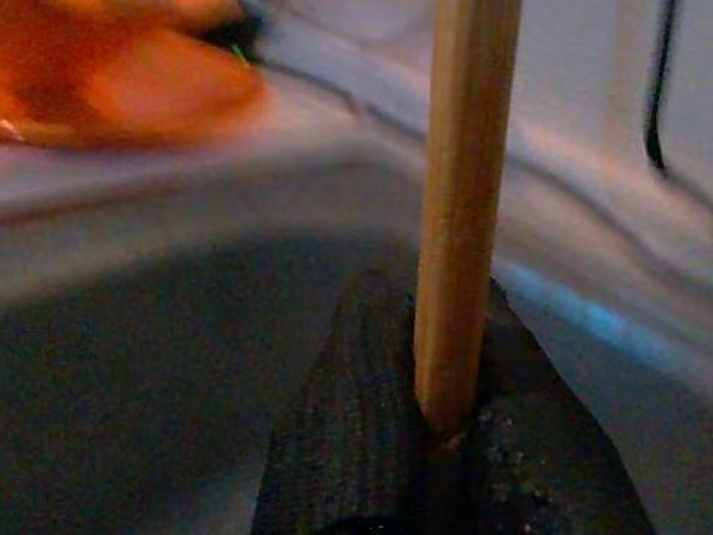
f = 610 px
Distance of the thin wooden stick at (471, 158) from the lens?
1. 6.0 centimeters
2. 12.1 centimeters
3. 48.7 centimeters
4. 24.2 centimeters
1
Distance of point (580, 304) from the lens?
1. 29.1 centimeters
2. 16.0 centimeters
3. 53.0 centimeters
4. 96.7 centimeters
1
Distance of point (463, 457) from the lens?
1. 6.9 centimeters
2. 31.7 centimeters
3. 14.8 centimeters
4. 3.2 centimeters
1
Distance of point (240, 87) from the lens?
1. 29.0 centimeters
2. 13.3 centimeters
1
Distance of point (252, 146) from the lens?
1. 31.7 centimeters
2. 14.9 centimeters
1
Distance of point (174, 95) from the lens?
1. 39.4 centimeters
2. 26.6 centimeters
2
